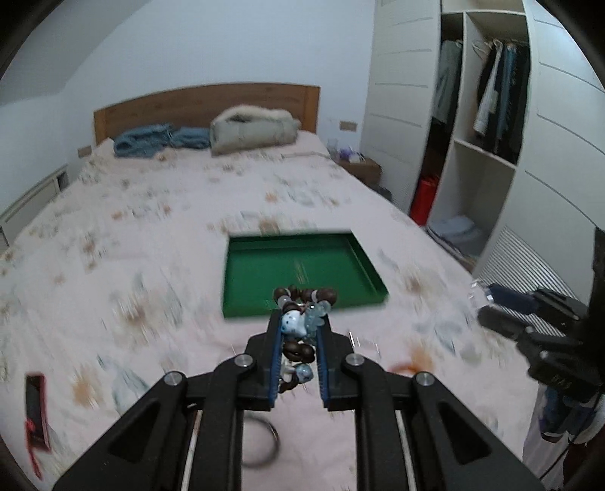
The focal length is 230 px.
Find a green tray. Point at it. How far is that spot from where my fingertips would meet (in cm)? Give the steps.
Where the fingertips would meet: pixel (299, 314), depth ≈ 13.1 cm
Green tray: pixel (261, 263), depth ≈ 49.6 cm
Ahead = object depth - fingertip depth = 49.6 - 13.1 = 36.5 cm
Right of the fingertips ≈ -8.2 cm
Down from the fingertips ≈ -1.5 cm
Total distance = √(ahead² + right² + down²) = √(36.5² + (-8.2)² + (-1.5)²) = 37.4 cm
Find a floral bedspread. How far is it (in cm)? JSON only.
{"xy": [112, 282], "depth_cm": 39.0}
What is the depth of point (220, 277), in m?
0.448
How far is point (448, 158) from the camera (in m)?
1.143
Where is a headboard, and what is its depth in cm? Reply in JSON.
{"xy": [190, 106], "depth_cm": 132.1}
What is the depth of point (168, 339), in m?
0.318
